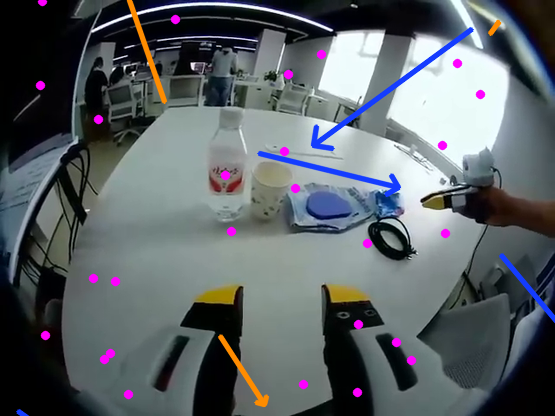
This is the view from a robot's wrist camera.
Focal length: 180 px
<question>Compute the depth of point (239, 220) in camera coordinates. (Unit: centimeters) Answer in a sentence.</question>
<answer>In camera coordinates, point (239, 220) has a depth of 29.8 centimeters.</answer>
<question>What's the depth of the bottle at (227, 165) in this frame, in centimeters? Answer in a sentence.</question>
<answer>The distance from the camera to the bottle at (227, 165) is 22.0 centimeters.</answer>
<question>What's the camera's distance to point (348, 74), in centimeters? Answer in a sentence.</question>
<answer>In camera coordinates, point (348, 74) has a depth of 310.2 centimeters.</answer>
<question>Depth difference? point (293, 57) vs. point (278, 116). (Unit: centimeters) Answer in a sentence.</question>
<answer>The range offset of point (293, 57) beyond point (278, 116) is 377.7 centimeters.</answer>
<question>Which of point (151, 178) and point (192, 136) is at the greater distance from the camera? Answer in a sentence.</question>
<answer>Depth comparison of point (151, 178) and point (192, 136): the farther is point (192, 136).</answer>
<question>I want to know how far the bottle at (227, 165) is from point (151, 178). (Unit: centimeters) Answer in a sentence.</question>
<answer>The bottle at (227, 165) and point (151, 178) sit about 23.7 centimeters from each other.</answer>
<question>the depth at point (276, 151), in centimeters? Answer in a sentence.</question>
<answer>The estimated depth of point (276, 151) from the camera is 53.7 centimeters.</answer>
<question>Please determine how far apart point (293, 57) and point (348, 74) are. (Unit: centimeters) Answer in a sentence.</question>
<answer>The segment joining point (293, 57) and point (348, 74) has a length of 285.9 centimeters.</answer>
